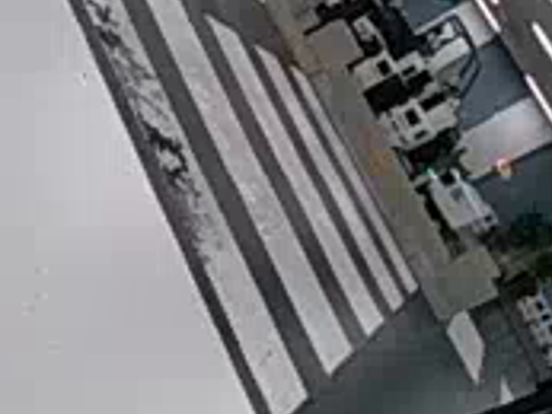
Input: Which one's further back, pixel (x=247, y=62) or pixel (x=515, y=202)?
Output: pixel (x=515, y=202)
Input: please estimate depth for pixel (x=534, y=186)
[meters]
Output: 14.70
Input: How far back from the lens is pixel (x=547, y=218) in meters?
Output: 14.60
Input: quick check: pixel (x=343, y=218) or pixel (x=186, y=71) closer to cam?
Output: pixel (x=186, y=71)
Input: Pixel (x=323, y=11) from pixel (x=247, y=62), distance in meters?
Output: 2.98
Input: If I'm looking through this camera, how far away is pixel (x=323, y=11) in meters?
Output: 7.47
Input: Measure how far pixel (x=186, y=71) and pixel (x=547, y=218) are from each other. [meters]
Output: 12.61
